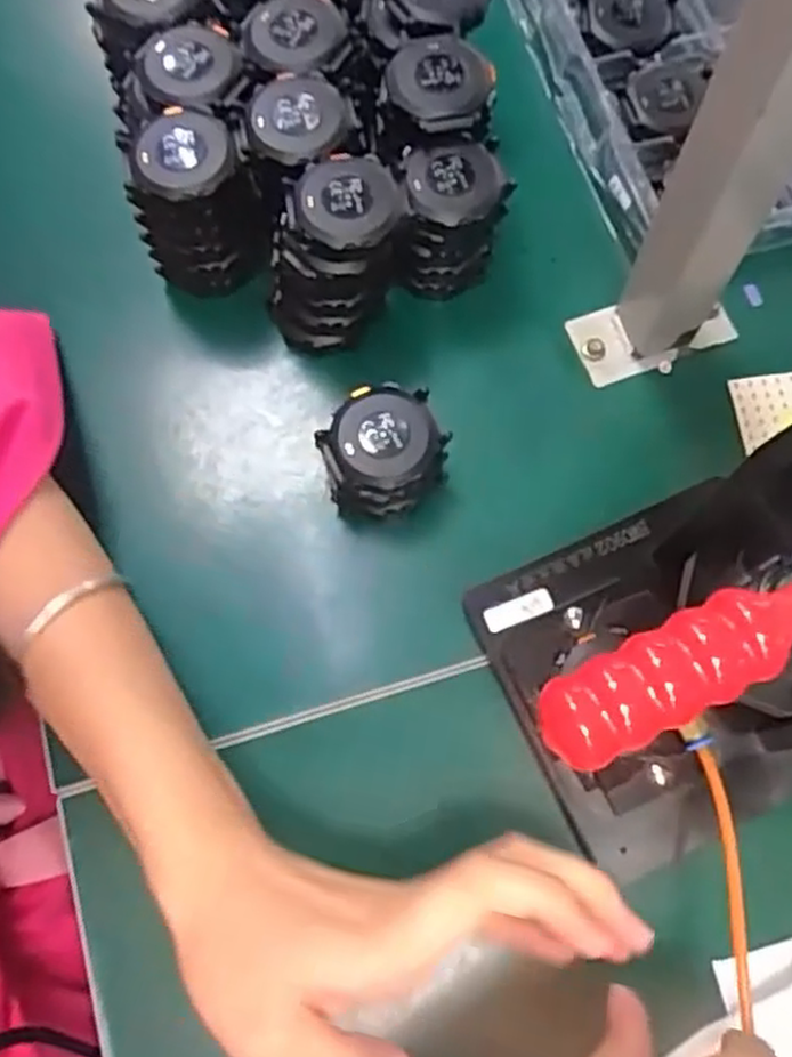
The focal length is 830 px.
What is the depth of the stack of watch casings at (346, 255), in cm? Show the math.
Edges: (355, 156), (312, 354)
True size ~ 9.6 cm
Apparent size = sqrt((355 - 312)**2 + (354 - 156)**2) = 203 px
Depth = focal length * true size / apparent size = 830 * 9.6 / 203 = 39.3 cm
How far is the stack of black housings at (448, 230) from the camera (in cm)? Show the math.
Edges: (446, 145), (446, 299)
True size ~ 7.5 cm
Apparent size = 299 - 145 = 154 px
Depth = focal length * true size / apparent size = 830 * 7.5 / 154 = 40.4 cm
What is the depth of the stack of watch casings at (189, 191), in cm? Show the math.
Edges: (160, 114), (229, 292)
True size ~ 9.2 cm
Apparent size = sqrt((229 - 160)**2 + (292 - 114)**2) = 191 px
Depth = focal length * true size / apparent size = 830 * 9.2 / 191 = 40.0 cm
